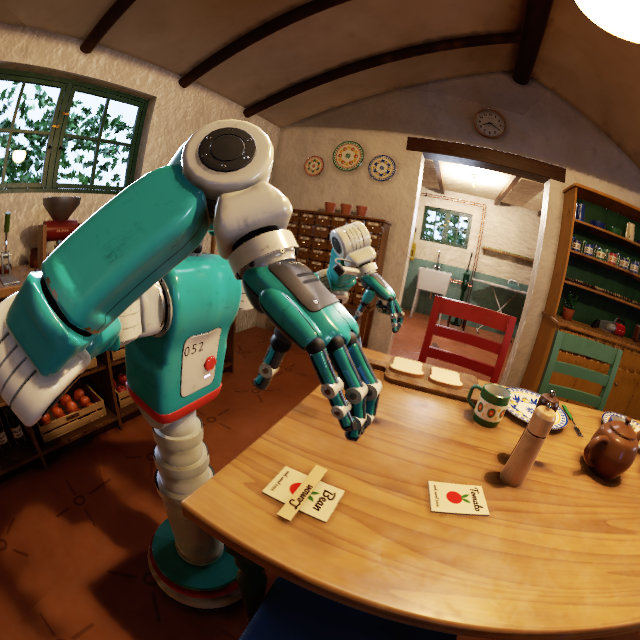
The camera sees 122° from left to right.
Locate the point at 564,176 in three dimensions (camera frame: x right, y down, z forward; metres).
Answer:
(2.124, -1.247, 1.800)

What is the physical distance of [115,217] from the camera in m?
0.138

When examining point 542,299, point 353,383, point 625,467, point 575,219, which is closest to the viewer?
point 353,383

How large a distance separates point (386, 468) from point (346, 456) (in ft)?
0.255

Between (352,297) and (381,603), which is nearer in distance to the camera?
(381,603)

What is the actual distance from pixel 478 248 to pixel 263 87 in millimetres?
4350

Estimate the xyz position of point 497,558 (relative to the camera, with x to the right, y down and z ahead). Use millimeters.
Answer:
(261, 351, 290)

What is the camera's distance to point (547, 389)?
1082 millimetres

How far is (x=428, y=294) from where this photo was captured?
17.444 feet

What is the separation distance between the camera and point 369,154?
8.300 ft

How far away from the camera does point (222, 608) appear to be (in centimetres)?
61.3

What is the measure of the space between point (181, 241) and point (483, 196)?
219.60 inches

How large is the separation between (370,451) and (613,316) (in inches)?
113.40

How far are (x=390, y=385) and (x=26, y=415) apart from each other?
31.96 inches

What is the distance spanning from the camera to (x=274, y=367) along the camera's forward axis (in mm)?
206

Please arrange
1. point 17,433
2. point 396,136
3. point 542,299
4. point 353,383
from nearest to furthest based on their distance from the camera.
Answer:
point 353,383, point 17,433, point 542,299, point 396,136

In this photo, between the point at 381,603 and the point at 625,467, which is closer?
the point at 381,603

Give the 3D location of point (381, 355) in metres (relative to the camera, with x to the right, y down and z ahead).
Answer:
(0.216, 0.125, 1.040)

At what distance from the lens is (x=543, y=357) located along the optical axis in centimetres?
193.1

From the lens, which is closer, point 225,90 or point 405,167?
point 225,90

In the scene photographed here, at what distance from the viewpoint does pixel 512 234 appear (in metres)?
4.427

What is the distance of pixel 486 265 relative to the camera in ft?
15.590

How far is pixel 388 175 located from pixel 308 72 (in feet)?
3.850
